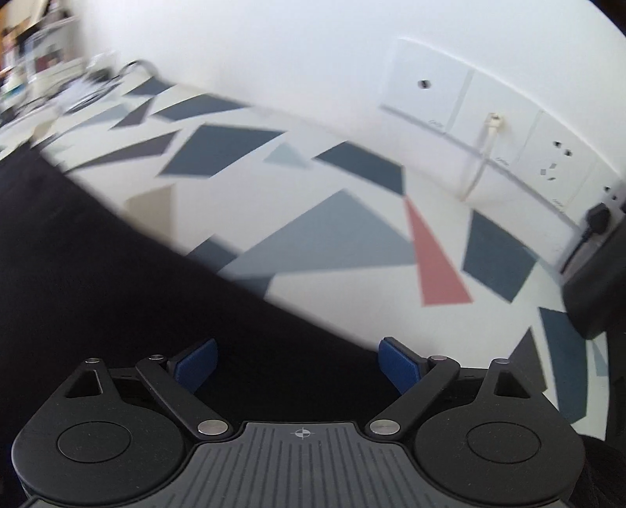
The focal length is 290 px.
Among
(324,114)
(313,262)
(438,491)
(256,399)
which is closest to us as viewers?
(438,491)

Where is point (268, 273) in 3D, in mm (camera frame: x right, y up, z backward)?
(-21, -2, -207)

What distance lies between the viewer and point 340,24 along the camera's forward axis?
25.6 centimetres

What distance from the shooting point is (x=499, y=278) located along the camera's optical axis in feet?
0.777

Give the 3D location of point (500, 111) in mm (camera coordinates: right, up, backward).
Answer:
(215, 170, -221)

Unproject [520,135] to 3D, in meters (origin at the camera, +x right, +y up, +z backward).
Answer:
(0.239, 0.146, -0.222)

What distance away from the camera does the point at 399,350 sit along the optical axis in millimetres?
119

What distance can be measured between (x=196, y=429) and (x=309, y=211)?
0.217 m

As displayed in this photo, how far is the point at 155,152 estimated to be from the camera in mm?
288

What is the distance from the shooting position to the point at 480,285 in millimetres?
228

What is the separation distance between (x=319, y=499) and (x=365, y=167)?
0.324m

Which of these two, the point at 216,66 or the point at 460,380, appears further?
the point at 216,66

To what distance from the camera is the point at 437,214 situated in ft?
0.918

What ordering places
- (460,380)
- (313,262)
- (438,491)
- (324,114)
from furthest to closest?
(324,114) → (313,262) → (460,380) → (438,491)

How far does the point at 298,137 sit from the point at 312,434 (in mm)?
346

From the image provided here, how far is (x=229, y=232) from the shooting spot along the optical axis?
22.6 cm

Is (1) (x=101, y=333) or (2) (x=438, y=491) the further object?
(1) (x=101, y=333)

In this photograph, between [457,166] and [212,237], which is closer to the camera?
[212,237]

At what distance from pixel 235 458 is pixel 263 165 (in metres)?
0.283

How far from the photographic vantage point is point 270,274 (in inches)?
8.12

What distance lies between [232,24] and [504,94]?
386mm

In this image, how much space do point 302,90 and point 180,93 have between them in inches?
9.21

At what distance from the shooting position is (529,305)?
22.1 cm
